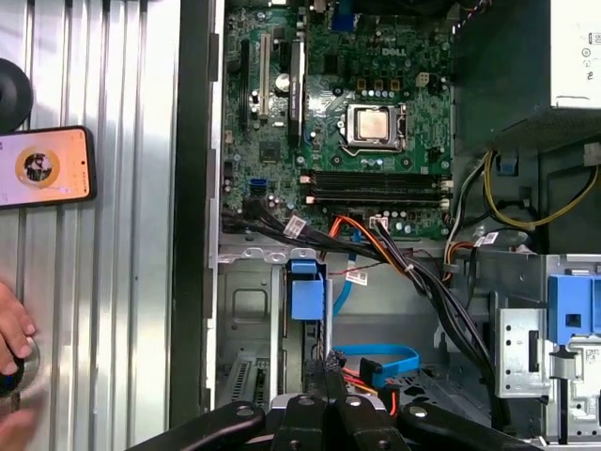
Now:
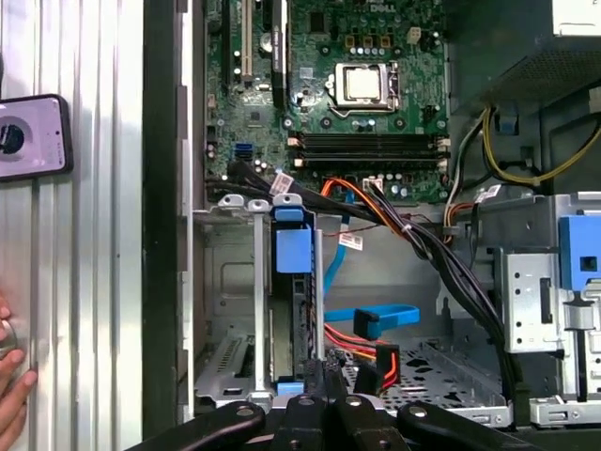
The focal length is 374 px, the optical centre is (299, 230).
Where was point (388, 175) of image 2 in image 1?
[393, 212]
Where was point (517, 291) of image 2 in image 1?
[508, 342]
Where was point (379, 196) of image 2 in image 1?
[384, 235]
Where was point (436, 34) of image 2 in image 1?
[443, 79]
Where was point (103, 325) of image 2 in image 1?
[121, 344]
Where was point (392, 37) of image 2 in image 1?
[401, 80]
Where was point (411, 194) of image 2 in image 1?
[415, 230]
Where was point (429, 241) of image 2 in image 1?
[429, 281]
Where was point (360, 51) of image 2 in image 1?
[370, 93]
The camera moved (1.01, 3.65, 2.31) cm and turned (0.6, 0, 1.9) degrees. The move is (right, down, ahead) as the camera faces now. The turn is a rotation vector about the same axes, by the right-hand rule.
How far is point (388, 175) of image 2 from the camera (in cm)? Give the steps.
In image 1: (393, 212)
Lens distortion: small
Corrected for the turn = (393, 212) rotated by (-0.6, 0, -1.9) degrees = (392, 213)
Disparity in y = 213 − 175 = 38 px
Pixels from centre = 213 − 230 = -17 px
Depth = (focal length × move down − pixels from centre × move ahead) ÷ disparity = (374 × 3.65 − (-17) × 2.31) ÷ 38 = (1365.1 − (-39.27)) ÷ 38 = 1404.37 ÷ 38 = 37.0 cm
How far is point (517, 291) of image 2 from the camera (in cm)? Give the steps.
In image 1: (508, 342)
Lens distortion: small
Corrected for the turn = (508, 342) rotated by (-0.6, 0, -1.9) degrees = (512, 339)
Disparity in y = 339 − 291 = 48 px
Pixels from centre = 339 − 230 = 109 px
Depth = (focal length × move down − pixels from centre × move ahead) ÷ disparity = (374 × 3.65 − 109 × 2.31) ÷ 48 = (1365.1 − 251.79) ÷ 48 = 1113.31 ÷ 48 = 23.2 cm
